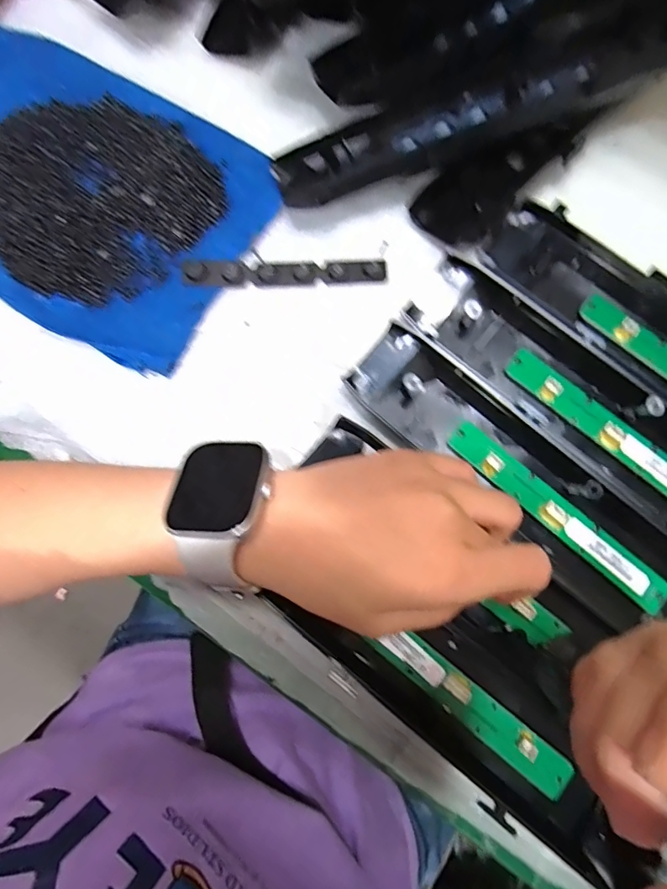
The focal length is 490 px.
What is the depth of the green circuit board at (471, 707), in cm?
24.7
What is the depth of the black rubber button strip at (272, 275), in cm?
30.1
